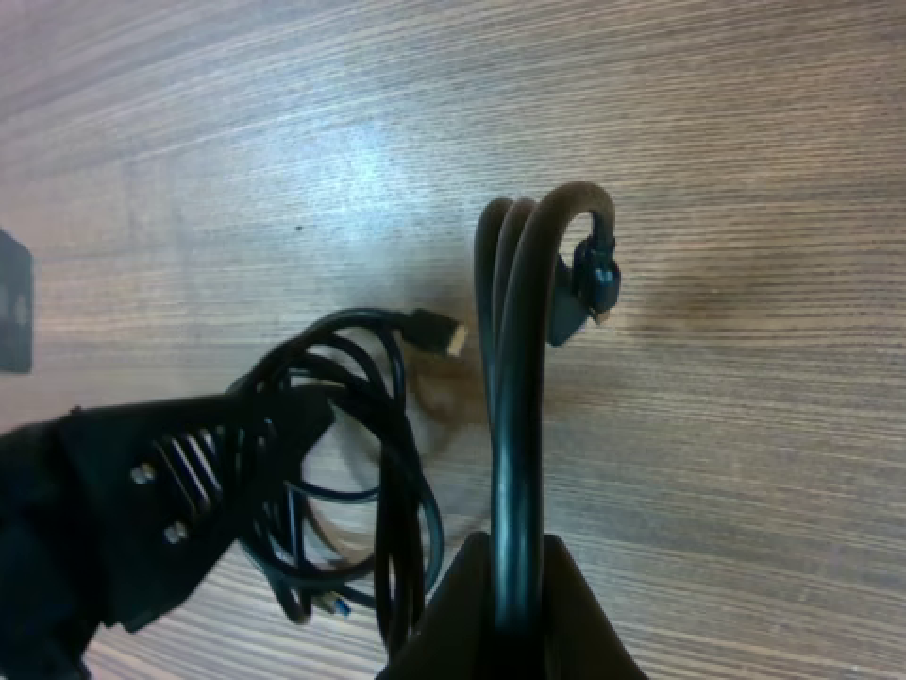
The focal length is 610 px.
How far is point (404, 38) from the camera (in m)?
0.265
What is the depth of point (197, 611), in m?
0.366
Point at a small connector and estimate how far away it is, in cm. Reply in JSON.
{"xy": [435, 331], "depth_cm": 26.9}
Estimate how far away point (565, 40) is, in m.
0.238
